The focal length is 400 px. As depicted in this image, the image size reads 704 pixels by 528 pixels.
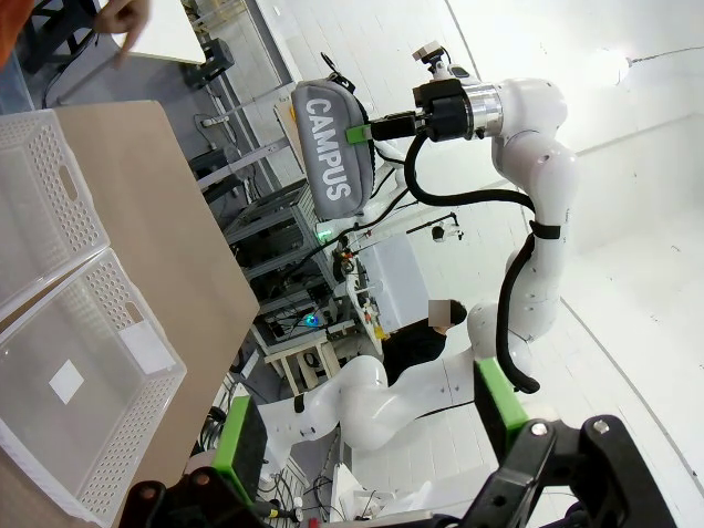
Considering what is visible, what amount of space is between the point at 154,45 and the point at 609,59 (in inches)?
131.58

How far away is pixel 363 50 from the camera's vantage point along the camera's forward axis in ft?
11.36

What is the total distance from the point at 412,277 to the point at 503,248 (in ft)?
6.88

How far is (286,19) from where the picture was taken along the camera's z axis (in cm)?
336.1

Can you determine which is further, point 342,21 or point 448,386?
point 342,21

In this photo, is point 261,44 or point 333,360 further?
point 261,44

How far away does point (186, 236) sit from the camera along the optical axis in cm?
81.1

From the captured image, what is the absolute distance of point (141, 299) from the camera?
501 mm

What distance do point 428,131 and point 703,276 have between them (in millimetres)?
3826

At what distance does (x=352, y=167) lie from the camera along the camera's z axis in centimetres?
57.8

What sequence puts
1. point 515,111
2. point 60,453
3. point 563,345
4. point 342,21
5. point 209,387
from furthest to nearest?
point 342,21 > point 563,345 > point 209,387 > point 515,111 > point 60,453

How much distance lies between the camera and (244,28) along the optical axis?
11.373 ft

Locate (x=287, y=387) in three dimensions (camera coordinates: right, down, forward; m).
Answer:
(-0.495, 0.944, 2.948)

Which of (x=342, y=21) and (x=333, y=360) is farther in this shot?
(x=342, y=21)

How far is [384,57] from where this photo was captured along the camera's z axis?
3.48m

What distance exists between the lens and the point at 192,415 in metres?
0.62

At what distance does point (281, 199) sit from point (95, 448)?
2.32 metres

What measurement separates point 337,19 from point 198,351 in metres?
3.64

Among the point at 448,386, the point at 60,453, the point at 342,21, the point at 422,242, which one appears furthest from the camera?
the point at 422,242

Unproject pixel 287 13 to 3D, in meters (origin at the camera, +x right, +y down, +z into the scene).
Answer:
(-0.628, -2.419, 3.338)

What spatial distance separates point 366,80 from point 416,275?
215.2 centimetres

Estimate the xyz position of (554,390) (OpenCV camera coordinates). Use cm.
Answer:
(157.1, 97.7, 275.4)

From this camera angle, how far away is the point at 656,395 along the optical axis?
214.1 centimetres
